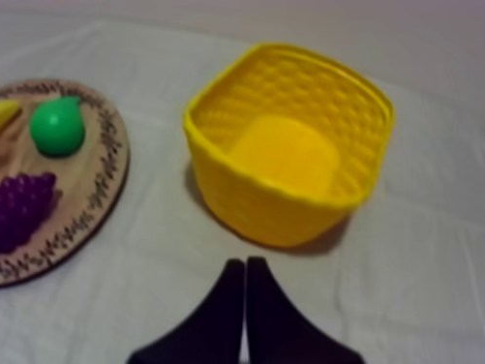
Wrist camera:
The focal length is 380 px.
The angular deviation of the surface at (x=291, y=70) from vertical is 6°.
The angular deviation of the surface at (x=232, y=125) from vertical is 20°.
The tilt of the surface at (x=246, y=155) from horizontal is 3°.
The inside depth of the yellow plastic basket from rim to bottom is 4.2 inches.
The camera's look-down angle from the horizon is 52°.
